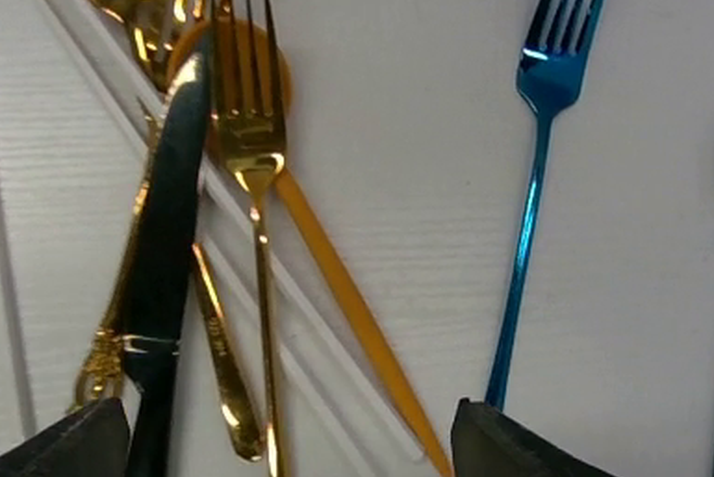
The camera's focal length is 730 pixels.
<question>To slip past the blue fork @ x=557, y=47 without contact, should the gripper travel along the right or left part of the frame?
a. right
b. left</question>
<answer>b.</answer>
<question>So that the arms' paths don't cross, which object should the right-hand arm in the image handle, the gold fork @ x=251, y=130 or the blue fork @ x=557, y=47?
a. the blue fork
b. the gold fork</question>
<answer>a.</answer>
